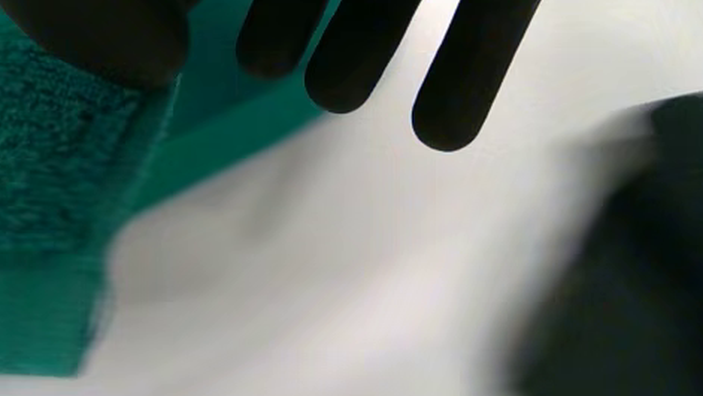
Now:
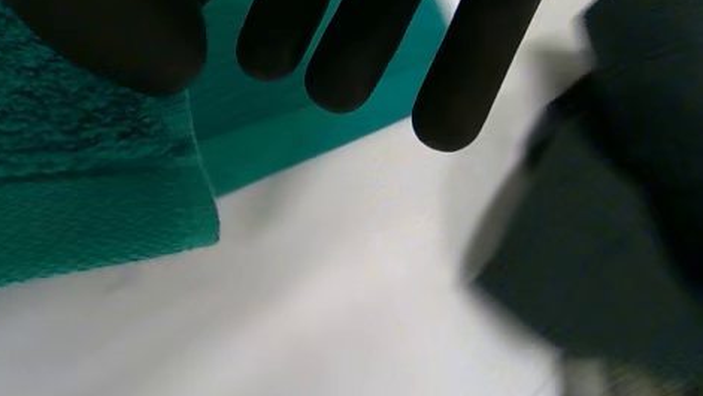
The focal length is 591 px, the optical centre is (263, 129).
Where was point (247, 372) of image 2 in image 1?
out of view
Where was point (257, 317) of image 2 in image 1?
out of view
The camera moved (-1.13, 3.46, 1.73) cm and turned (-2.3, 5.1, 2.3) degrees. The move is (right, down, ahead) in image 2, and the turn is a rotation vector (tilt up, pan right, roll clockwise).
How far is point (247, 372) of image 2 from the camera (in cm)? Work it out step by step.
Same point in image 1: out of view, so can't triangulate
Depth by eye: about 22.3 cm
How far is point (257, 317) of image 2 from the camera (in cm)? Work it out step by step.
Same point in image 1: out of view, so can't triangulate
Depth by eye: about 22.7 cm
